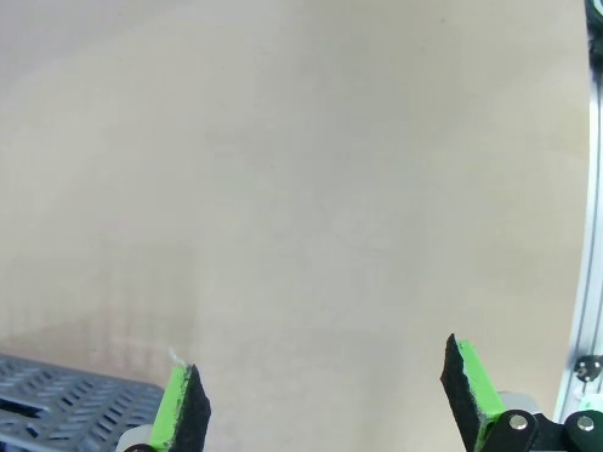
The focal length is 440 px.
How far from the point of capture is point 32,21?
0.276 m

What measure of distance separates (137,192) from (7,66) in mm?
159

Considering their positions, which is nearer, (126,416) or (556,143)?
(126,416)

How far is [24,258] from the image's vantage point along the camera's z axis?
28.1 centimetres

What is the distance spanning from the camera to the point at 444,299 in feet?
0.993

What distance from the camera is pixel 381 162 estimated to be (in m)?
0.298

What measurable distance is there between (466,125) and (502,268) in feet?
0.363

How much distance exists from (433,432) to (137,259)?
0.836 feet

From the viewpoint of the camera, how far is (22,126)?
0.914 feet

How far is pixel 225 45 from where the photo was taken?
288 mm

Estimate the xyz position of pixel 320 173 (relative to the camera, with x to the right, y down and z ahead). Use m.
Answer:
(0.013, -0.035, 0.295)

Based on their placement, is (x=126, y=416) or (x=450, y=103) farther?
(x=450, y=103)

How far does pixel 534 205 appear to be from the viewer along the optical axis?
0.307m

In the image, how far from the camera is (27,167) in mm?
280

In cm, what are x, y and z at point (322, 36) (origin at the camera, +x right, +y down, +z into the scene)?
(1.3, -13.4, 29.3)

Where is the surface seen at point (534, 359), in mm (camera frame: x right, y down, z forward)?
(188, 107, 310)

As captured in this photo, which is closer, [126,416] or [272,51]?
[126,416]

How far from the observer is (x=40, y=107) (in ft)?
0.916

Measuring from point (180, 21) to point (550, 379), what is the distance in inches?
15.92

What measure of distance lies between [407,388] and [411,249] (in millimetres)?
104

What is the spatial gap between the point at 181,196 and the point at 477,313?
0.228 meters
